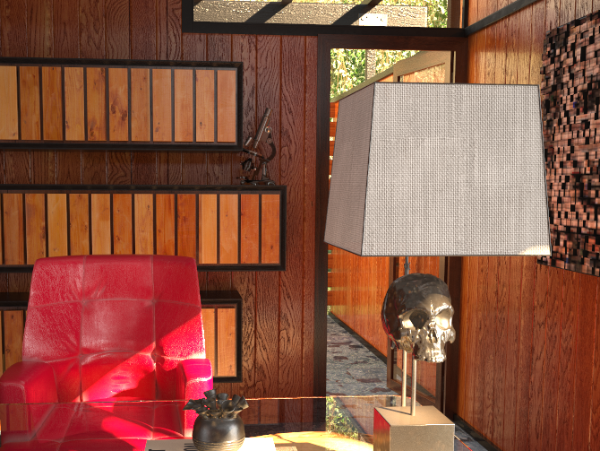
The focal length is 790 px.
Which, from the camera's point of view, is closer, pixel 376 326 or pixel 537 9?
pixel 537 9

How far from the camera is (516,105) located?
1.31 m

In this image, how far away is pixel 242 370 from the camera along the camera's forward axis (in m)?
3.61

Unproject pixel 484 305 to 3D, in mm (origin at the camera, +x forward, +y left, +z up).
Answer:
(3754, -859, -375)

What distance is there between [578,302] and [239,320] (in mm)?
1465

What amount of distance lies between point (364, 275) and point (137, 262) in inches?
138

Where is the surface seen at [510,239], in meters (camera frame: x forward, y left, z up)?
(1.30, -0.34, -0.02)

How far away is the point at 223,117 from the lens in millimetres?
3520

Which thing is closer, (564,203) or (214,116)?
(564,203)

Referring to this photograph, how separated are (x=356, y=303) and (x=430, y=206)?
5084mm

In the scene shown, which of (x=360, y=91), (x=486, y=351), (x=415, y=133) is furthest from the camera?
(x=486, y=351)

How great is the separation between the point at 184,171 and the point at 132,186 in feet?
1.27

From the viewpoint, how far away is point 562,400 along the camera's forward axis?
3.00 metres

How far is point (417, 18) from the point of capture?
3.98 m

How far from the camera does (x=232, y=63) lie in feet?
11.6

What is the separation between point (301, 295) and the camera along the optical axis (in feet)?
12.9

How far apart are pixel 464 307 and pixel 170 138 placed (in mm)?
1681

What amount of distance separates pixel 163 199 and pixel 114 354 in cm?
95

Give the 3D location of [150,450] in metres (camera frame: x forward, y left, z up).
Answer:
(1.47, 0.28, -0.42)

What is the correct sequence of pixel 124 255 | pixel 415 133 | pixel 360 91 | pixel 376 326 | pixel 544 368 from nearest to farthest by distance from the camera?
pixel 415 133 < pixel 360 91 < pixel 124 255 < pixel 544 368 < pixel 376 326

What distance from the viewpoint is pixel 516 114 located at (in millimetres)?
1310

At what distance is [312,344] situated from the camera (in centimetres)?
396

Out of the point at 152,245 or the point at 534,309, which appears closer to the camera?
the point at 534,309
